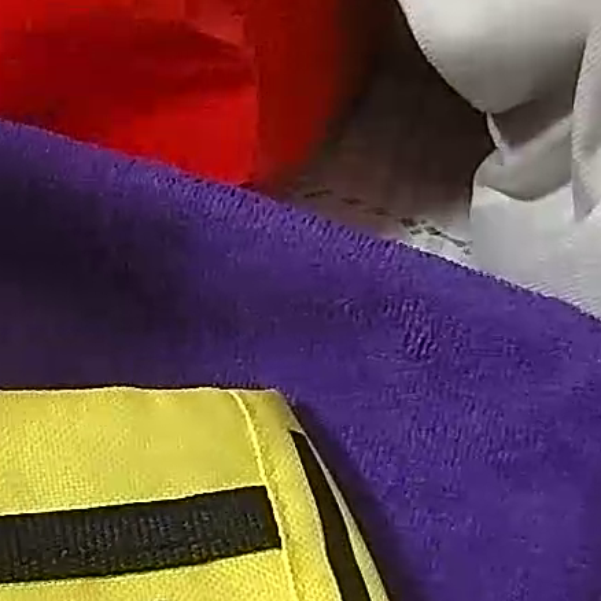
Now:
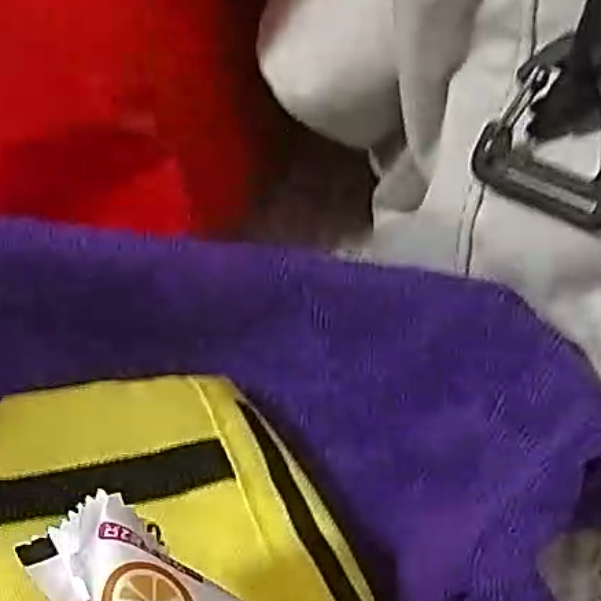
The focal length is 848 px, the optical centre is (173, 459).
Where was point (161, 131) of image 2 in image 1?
[248, 47]
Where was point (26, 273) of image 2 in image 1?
[28, 204]
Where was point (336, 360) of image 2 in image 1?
[431, 401]
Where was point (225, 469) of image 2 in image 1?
[269, 535]
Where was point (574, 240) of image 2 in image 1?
out of view
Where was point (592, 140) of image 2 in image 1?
out of view
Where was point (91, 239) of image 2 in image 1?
[122, 173]
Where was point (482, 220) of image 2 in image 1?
out of view
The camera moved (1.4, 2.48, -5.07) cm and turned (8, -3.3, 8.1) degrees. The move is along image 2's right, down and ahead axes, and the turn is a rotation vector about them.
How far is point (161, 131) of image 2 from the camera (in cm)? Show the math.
Same point in image 1: (248, 47)
Lens distortion: too large to triangulate
Depth by eye ≈ 19.3 cm
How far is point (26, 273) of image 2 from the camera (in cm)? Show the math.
Same point in image 1: (28, 204)
Lens distortion: too large to triangulate
Depth by eye ≈ 21.1 cm
